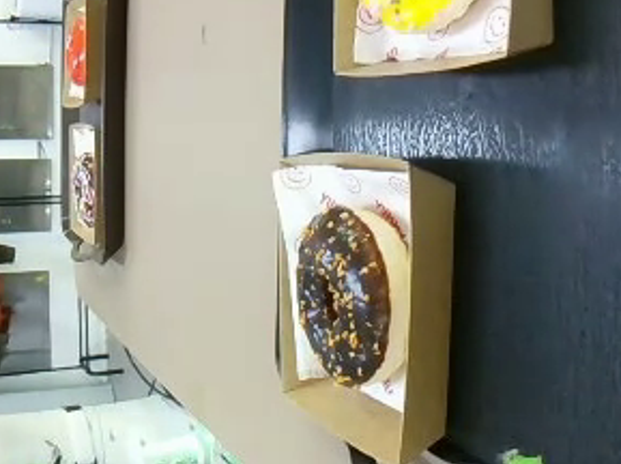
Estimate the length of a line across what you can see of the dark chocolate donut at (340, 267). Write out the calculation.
True span ≈ 9.0 cm
Edge pixels: (343, 209), (343, 383)
Apparent span = 383 − 209 = 174 px
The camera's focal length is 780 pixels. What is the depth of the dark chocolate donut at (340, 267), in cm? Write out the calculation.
Depth = focal length × true span ÷ apparent span = 780 × 9.0 ÷ 174 = 40.3 cm
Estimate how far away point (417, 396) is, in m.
0.355
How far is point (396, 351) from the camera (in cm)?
36.4
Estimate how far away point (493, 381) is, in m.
0.341
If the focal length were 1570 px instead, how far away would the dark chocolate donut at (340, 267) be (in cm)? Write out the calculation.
Depth = focal length × true span ÷ apparent span = 1570 × 9.0 ÷ 174 = 81.2 cm
